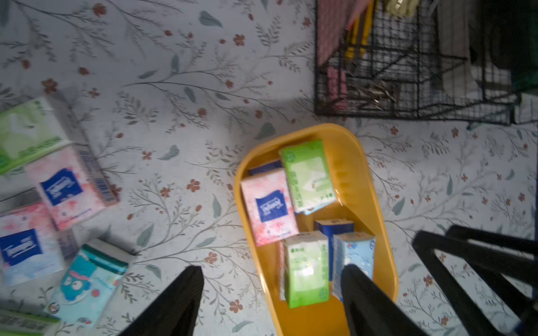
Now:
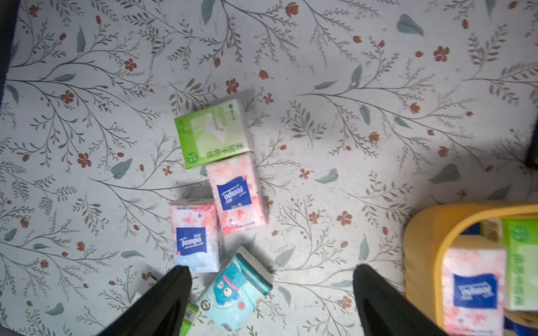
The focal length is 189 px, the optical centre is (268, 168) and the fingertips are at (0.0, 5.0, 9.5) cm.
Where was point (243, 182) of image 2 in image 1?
[69, 173]
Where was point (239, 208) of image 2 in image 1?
[70, 199]
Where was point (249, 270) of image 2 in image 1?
[98, 256]
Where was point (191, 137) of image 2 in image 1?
out of view
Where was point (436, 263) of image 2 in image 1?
[238, 195]
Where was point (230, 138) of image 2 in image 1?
[43, 133]
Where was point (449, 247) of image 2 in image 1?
[244, 179]
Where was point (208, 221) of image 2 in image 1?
[37, 221]
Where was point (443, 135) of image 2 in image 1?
[256, 101]
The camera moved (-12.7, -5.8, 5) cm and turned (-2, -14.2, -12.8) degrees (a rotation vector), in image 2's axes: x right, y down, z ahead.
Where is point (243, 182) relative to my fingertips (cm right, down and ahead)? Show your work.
In image 1: (69, 173)
Lens distortion: small
Corrected for the turn = (69, 173) rotated by (2, 14.2, 12.8) degrees = (152, 135)
Disparity in x = 152 - 243 = -91 px
Pixels from centre = 152 - 268 = -116 px
Depth = (focal length * move right - pixels from centre * move ahead) / disparity = (189 * (-12.7) - (-116) * 5) / (-91) = (-2400.3 - (-580)) / (-91) = -1820.3 / (-91) = 20.0 cm
Right of the camera = (x - centre x) * depth / focal length = (243 - 268) * 20.0 / 189 = -2.6 cm
Down from the camera = (y - centre y) * depth / focal length = (182 - 168) * 20.0 / 189 = 1.5 cm
From the fingertips = (right, down, depth) - fingertips = (-2.6, 1.5, 20.0) - (0.0, 5.0, 9.5) = (-2.6, -3.5, 10.5) cm
Between the fingers? no
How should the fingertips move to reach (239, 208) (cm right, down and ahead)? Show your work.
In image 1: (70, 199)
Lens distortion: small
Corrected for the turn = (70, 199) rotated by (2, 14.2, 12.8) degrees = (148, 156)
Disparity in x = 148 - 239 = -91 px
Pixels from centre = 148 - 268 = -120 px
Depth = (focal length * move right - pixels from centre * move ahead) / disparity = (189 * (-12.7) - (-120) * 5) / (-91) = (-2400.3 - (-600)) / (-91) = -1800.3 / (-91) = 19.8 cm
Right of the camera ≈ -3.0 cm
Down from the camera ≈ 4.0 cm
From the fingertips = (right, down, depth) - fingertips = (-3.0, 4.0, 19.8) - (0.0, 5.0, 9.5) = (-3.0, -1.0, 10.3) cm
Between the fingers? no
